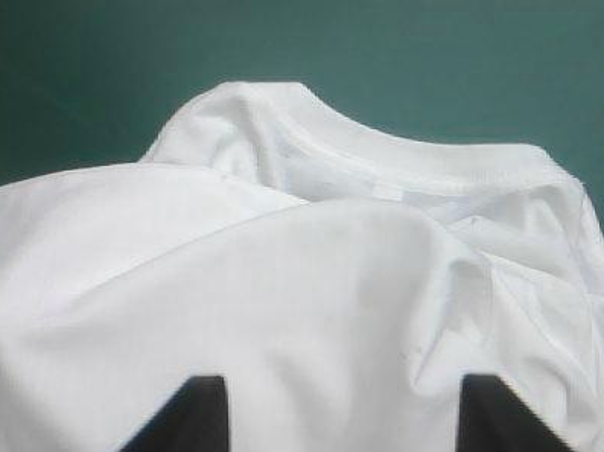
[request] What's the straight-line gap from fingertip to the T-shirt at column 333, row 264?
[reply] Approx. 0.227 m.
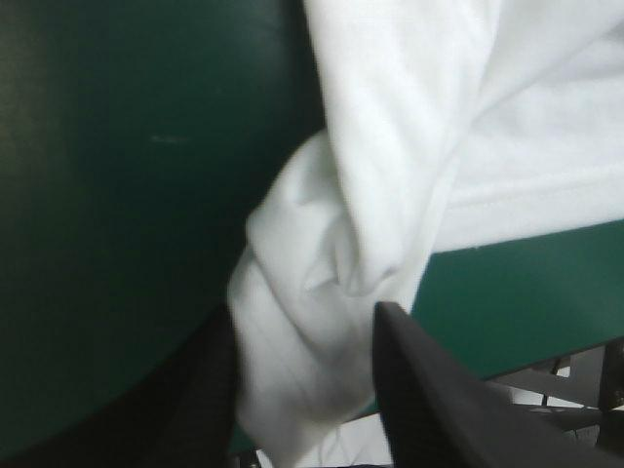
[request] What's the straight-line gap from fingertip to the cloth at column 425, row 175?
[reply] Approx. 0.049 m.
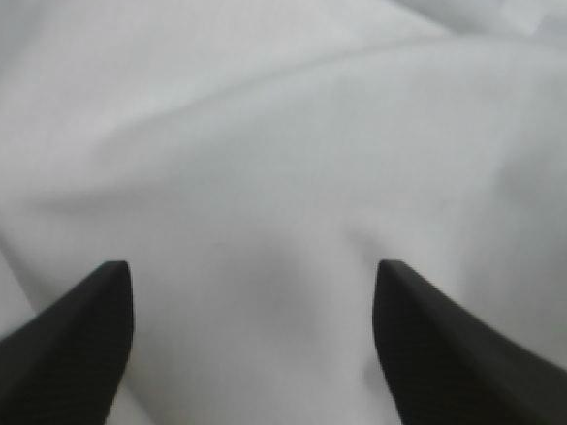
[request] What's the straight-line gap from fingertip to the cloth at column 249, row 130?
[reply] Approx. 0.063 m.
